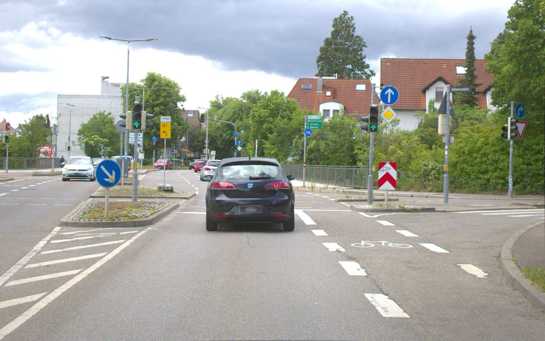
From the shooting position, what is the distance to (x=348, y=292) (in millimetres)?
10509

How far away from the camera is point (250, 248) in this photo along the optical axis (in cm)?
1527

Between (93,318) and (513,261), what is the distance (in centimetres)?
669

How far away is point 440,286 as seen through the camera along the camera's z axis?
36.5 ft

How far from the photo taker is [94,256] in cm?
1433

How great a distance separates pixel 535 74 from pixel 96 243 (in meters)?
26.0

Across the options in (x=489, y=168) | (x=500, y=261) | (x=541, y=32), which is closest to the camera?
(x=500, y=261)

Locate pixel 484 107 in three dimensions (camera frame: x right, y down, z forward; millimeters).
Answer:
(17309, -4774, 78582)

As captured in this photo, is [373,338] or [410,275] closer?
[373,338]

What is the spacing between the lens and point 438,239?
17648mm

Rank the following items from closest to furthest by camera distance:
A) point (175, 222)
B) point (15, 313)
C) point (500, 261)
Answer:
point (15, 313)
point (500, 261)
point (175, 222)

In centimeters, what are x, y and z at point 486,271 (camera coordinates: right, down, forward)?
(286, 137, 1292)

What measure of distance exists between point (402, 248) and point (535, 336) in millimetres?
7346

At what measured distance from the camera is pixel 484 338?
8020 millimetres

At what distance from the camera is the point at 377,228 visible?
20.1 m

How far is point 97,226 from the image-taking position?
19752 mm

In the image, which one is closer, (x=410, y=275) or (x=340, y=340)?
(x=340, y=340)

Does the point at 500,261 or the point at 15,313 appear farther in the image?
the point at 500,261

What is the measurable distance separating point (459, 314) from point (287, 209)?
878 cm

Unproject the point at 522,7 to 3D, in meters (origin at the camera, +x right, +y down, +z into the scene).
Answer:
(10.27, -6.46, 39.74)

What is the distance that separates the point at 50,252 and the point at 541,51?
90.1 feet

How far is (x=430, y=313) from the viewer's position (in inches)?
368

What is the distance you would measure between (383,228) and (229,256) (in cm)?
631
